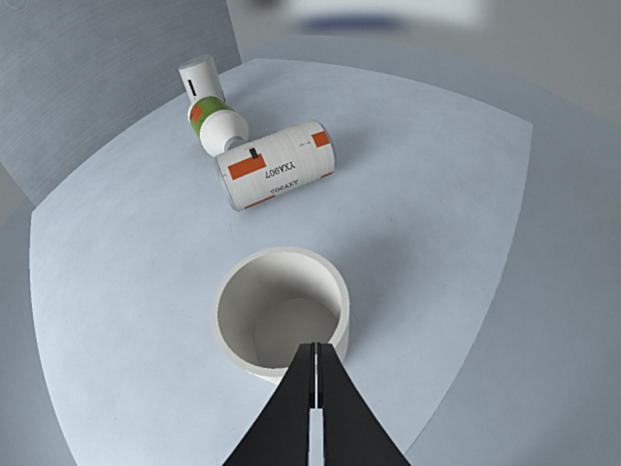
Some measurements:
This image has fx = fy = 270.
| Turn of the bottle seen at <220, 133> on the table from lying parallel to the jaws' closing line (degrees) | 57 |
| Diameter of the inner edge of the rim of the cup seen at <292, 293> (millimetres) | 71 |
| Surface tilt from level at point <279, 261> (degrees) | 90 |
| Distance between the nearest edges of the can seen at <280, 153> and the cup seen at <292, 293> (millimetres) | 100 |
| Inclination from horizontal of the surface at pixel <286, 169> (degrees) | 71 |
